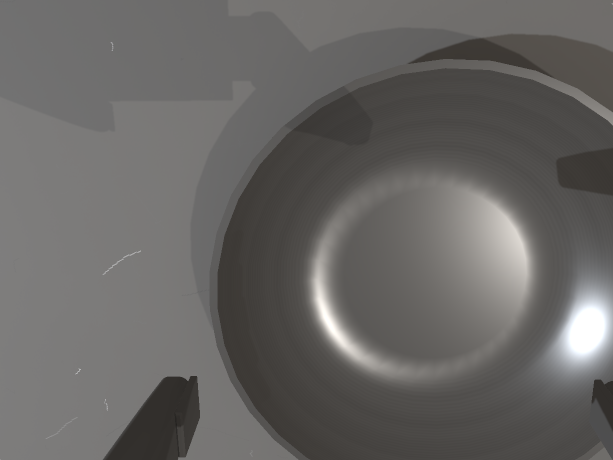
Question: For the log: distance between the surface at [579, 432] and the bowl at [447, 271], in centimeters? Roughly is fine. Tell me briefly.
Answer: roughly 8 centimeters

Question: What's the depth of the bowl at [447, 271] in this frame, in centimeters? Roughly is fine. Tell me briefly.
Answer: It's roughly 27 centimeters from the lens.

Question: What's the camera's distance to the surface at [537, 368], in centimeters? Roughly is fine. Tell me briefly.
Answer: That's 28 centimeters.

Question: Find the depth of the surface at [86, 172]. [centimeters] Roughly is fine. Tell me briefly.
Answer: The depth is 27 centimeters.

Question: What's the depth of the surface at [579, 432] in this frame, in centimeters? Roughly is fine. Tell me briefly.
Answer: Close to 26 centimeters.

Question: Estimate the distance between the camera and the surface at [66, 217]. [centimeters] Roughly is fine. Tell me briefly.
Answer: I'd say 28 centimeters.

